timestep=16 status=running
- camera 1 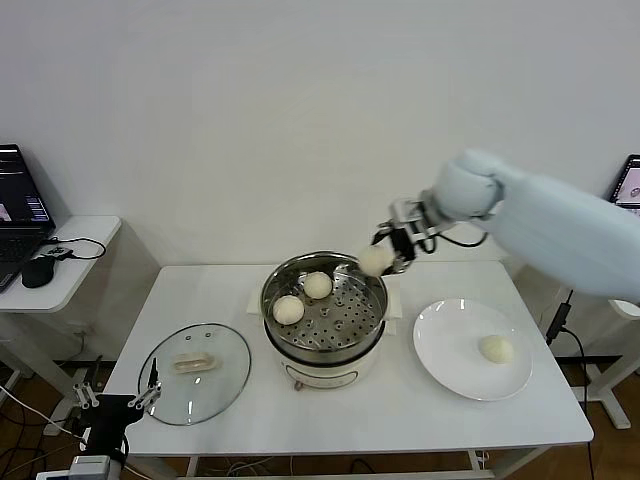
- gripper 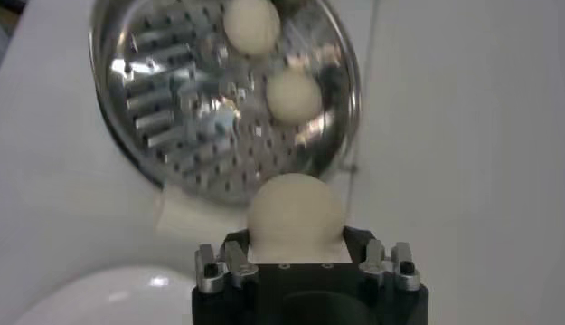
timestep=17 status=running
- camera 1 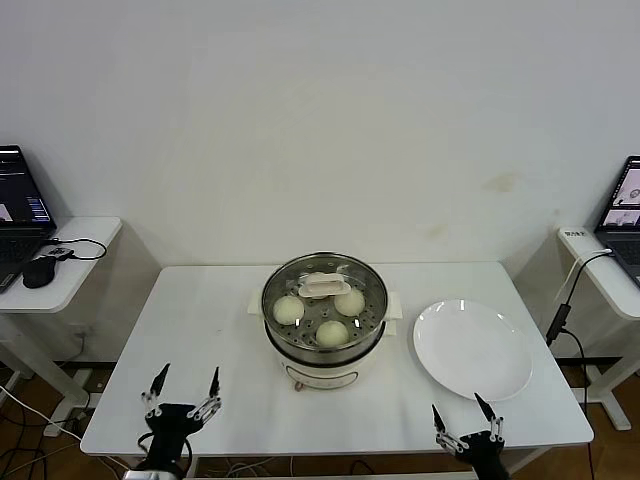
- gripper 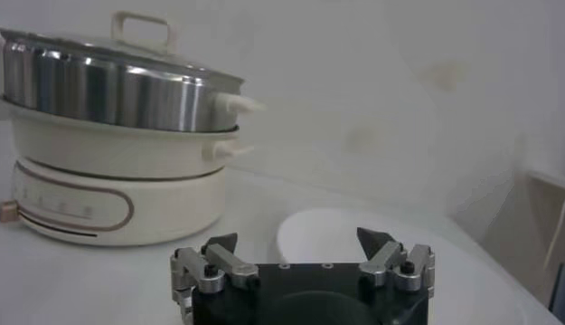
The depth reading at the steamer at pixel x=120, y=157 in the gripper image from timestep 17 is 32.5 centimetres.
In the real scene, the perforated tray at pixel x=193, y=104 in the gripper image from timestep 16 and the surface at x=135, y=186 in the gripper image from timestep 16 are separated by 18.4 centimetres, point to point.
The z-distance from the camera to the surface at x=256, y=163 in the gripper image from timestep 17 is 77.8 centimetres.
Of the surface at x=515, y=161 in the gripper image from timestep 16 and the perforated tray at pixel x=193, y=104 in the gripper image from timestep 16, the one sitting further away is the surface at x=515, y=161 in the gripper image from timestep 16.
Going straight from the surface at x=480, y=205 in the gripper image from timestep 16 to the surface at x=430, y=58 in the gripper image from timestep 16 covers 30.5 centimetres.
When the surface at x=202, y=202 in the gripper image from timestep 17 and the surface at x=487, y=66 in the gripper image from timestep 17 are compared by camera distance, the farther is the surface at x=487, y=66 in the gripper image from timestep 17.
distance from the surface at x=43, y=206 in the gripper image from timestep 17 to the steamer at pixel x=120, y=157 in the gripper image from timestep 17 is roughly 10.6 centimetres
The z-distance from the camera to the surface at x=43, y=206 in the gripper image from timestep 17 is 33.2 centimetres.
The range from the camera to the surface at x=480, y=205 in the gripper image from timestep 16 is 43.4 centimetres.
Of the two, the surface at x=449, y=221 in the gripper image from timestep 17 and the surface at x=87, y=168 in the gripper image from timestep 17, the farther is the surface at x=449, y=221 in the gripper image from timestep 17.
